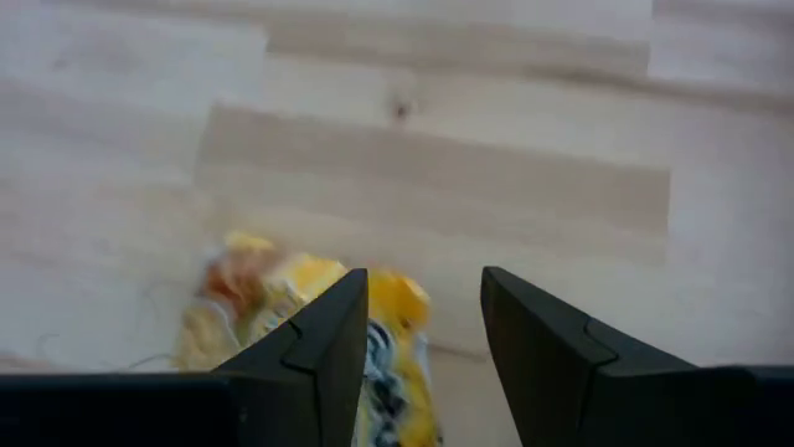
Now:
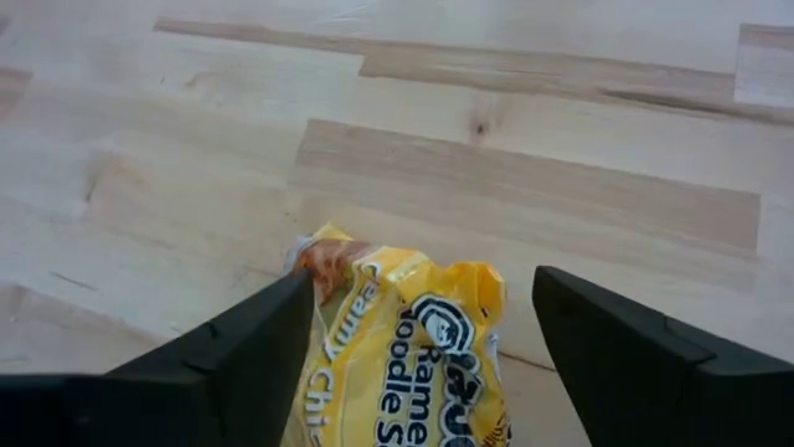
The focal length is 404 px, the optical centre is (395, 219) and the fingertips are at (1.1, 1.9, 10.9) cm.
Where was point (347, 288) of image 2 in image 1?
[260, 304]
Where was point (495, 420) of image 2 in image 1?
[425, 436]
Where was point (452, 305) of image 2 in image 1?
[375, 322]
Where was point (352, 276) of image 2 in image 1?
[265, 292]
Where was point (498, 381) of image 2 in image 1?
[425, 394]
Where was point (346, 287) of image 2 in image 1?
[259, 303]
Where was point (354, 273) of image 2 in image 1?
[265, 290]
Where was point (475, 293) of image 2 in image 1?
[395, 307]
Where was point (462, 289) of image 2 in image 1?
[381, 305]
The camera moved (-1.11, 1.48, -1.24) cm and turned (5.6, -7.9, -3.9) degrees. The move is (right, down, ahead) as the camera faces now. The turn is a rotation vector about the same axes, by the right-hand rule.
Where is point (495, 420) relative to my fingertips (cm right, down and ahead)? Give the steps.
Same point in image 1: (425, 436)
Lens distortion: small
Corrected for the turn = (425, 436) rotated by (-5.6, 7.9, 3.9) degrees = (468, 498)
Disparity in y = 498 - 420 = 78 px
Pixels from centre = 498 - 219 = 279 px
Depth = (focal length × move down - pixels from centre × move ahead) / disparity = (404 × 1.48 - 279 × (-1.24)) / 78 = (597.92 - (-345.96)) / 78 = 943.88 / 78 = 12.1 cm
Right of the camera = (x - centre x) × depth / focal length = (495 - 395) × 12.1 / 404 = 3.0 cm
Down from the camera = (y - centre y) × depth / focal length = (420 - 219) × 12.1 / 404 = 6.0 cm
From the fingertips = (right, down, depth) - fingertips = (3.0, 6.0, 12.1) - (1.1, 1.9, 10.9) = (1.9, 4.1, 1.2) cm
Would the fingertips close on that exact spot? no
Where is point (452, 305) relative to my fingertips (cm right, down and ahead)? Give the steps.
Same point in image 1: (375, 322)
Lens distortion: small
Corrected for the turn = (375, 322) rotated by (-5.6, 7.9, 3.9) degrees = (422, 366)
Disparity in y = 366 - 305 = 61 px
Pixels from centre = 366 - 219 = 147 px
Depth = (focal length × move down - pixels from centre × move ahead) / disparity = (404 × 1.48 - 147 × (-1.24)) / 61 = (597.92 - (-182.28)) / 61 = 780.2 / 61 = 12.8 cm
Right of the camera = (x - centre x) × depth / focal length = (452 - 395) × 12.8 / 404 = 1.8 cm
Down from the camera = (y - centre y) × depth / focal length = (305 - 219) × 12.8 / 404 = 2.7 cm
From the fingertips = (right, down, depth) - fingertips = (1.8, 2.7, 12.8) - (1.1, 1.9, 10.9) = (0.7, 0.8, 1.9) cm
Would the fingertips close on that exact spot? maybe
